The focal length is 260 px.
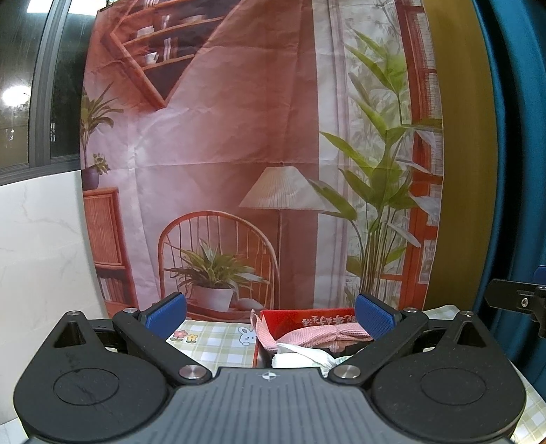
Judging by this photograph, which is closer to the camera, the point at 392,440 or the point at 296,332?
the point at 392,440

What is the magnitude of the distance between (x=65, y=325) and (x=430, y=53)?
3.186ft

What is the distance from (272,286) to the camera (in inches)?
32.03

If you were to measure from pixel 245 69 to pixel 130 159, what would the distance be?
473 mm

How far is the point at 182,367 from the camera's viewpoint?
6.0 centimetres

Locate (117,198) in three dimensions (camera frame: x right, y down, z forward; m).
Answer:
(-0.548, -0.086, 0.802)

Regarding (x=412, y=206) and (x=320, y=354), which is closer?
(x=320, y=354)

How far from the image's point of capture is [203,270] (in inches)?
32.57

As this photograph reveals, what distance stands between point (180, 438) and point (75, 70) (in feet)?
5.088

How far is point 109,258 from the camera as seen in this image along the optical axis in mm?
858

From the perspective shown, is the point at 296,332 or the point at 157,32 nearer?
the point at 296,332

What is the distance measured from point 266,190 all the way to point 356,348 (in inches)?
19.21

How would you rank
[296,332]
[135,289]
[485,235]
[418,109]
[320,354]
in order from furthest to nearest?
[135,289] > [485,235] > [418,109] > [296,332] > [320,354]

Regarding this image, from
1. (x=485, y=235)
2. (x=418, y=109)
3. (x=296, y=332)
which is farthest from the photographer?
(x=485, y=235)

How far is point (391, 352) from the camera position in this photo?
6.5cm

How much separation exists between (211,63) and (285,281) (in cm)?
71.8

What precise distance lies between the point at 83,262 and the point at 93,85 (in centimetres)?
75.5

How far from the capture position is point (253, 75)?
67.2 centimetres

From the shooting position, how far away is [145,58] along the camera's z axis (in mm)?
683

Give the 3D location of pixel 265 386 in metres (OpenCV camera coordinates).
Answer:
(-0.002, 0.039, 0.054)

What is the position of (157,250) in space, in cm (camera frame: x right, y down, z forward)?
(-39.8, 9.5, 83.2)

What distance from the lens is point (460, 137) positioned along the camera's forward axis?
651 millimetres

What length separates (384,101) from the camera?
64.9 cm
